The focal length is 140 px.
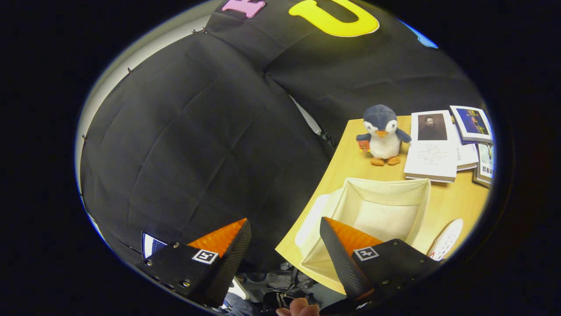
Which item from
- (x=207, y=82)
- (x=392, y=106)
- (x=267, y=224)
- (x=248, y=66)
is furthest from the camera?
(x=267, y=224)

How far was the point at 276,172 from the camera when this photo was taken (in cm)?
92.1

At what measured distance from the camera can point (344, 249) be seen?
76mm

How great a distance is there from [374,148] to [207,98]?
81.4cm

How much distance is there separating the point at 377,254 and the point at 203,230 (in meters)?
0.911

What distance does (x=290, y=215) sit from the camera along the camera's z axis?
1024 mm

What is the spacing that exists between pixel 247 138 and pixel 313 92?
500 mm

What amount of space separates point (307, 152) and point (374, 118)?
72.4cm

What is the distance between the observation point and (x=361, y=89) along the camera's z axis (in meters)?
0.543

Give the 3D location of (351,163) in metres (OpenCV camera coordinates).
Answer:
(0.277, 0.001, 0.549)

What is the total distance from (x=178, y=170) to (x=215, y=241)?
2.250 feet

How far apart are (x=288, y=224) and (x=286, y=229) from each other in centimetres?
5.2

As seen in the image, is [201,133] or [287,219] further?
[287,219]

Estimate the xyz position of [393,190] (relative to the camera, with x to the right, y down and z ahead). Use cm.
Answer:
(24.1, 6.8, 24.5)

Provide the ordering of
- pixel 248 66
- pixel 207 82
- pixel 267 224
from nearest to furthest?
pixel 207 82, pixel 248 66, pixel 267 224

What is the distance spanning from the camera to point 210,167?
0.687m

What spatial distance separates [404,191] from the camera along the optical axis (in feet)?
0.736

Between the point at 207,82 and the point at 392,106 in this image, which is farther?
the point at 207,82

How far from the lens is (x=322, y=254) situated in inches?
9.96

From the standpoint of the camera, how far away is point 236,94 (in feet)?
2.299

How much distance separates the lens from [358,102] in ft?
2.068

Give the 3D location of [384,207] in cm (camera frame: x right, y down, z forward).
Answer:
(29.0, 14.5, 32.6)

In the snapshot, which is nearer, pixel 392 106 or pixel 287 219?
pixel 392 106
